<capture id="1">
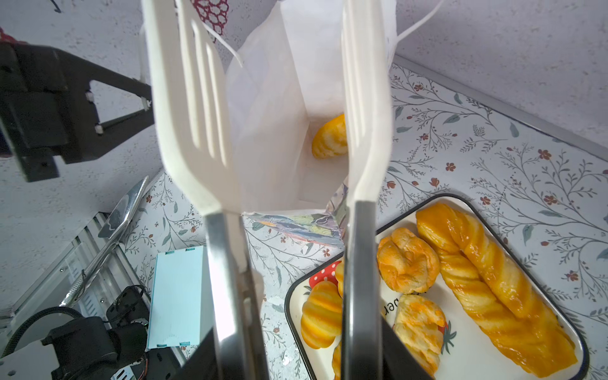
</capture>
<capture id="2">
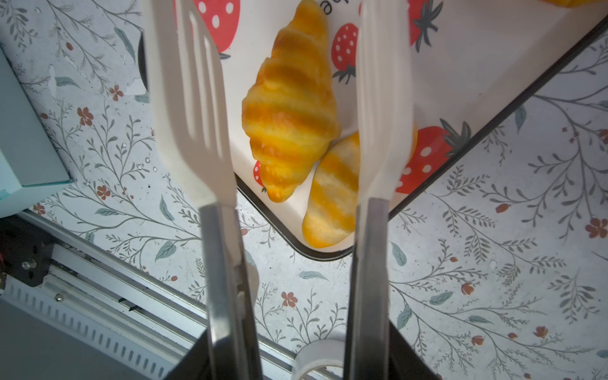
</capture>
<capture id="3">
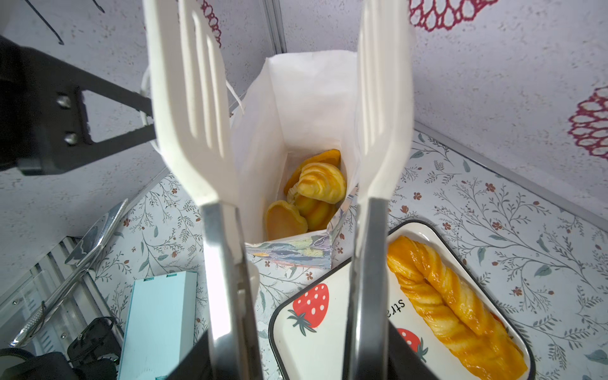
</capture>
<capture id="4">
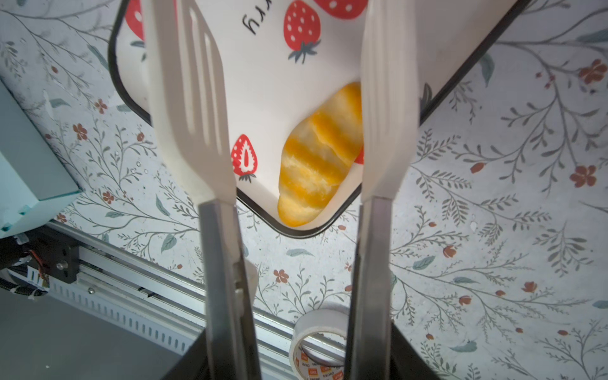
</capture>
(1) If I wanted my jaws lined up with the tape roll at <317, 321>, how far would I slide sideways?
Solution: Approximately 2.0 cm to the right.
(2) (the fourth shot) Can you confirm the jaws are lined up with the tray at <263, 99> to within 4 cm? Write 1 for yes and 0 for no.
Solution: 0
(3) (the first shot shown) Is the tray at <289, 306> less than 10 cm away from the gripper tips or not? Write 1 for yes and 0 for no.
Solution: 0
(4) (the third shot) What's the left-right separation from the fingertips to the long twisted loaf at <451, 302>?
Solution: 24.3 cm to the right, more or less.
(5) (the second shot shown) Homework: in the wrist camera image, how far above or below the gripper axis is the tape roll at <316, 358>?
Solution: Jog 16.2 cm down.
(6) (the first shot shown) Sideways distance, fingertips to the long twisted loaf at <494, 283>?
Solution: 27.4 cm to the right.
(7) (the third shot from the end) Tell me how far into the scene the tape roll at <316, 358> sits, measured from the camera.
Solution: I'd say 22.0 cm.
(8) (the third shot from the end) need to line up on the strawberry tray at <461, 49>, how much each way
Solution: Roughly 13.3 cm to the right and 10.2 cm up.
